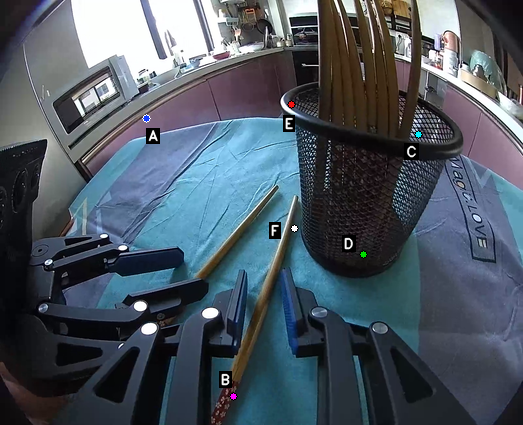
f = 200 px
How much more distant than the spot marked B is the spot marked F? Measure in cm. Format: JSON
{"value_cm": 6.6}
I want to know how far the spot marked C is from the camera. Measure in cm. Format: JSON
{"value_cm": 7.7}
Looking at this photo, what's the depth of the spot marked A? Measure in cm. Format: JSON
{"value_cm": 55.6}
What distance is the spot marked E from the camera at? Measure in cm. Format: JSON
{"value_cm": 7.2}
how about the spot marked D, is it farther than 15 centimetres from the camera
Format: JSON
{"value": false}
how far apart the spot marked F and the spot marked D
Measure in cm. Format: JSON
{"value_cm": 5.9}
